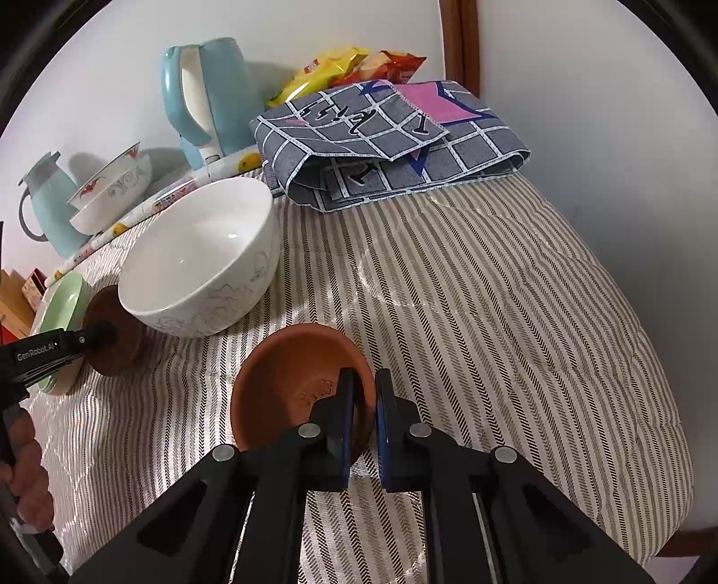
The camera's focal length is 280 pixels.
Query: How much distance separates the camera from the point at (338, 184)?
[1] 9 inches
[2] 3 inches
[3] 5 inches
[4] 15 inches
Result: 1
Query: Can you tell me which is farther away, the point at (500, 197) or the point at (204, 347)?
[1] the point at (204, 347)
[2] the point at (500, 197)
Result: 2
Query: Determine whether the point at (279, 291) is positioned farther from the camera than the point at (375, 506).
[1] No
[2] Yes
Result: 2
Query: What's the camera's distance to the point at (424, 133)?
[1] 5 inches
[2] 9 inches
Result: 2
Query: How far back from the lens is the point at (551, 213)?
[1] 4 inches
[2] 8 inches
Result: 2
